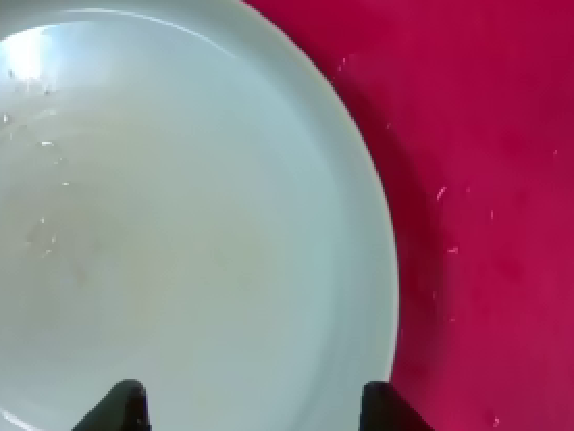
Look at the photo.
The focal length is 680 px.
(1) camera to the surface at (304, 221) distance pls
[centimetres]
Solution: 19.3
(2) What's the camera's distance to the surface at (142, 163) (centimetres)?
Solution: 19.9
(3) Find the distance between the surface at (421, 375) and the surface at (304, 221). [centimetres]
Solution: 5.5
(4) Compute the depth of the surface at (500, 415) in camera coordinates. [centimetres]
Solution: 19.6
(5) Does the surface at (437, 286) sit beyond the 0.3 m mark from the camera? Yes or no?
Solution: No
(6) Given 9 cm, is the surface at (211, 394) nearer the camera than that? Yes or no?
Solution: No
